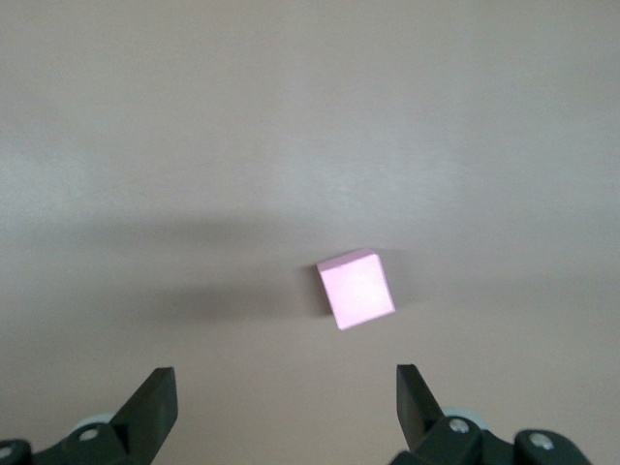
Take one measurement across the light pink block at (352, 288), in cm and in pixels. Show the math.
Actual size ≈ 6.1 cm
Edge pixels: (328, 297), (385, 277)
Size in the image = √((385 - 328)² + (297 - 277)²) = 60 px
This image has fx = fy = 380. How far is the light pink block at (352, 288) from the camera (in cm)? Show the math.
Depth = focal length · actual size / size in the image = 380 · 6.1 / 60 = 38.6 cm
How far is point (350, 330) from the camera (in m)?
0.444
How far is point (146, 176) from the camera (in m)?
0.415
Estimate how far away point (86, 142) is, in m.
0.409
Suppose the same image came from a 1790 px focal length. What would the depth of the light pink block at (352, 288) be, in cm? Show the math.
Depth = focal length · actual size / size in the image = 1790 · 6.1 / 60 = 182.0 cm
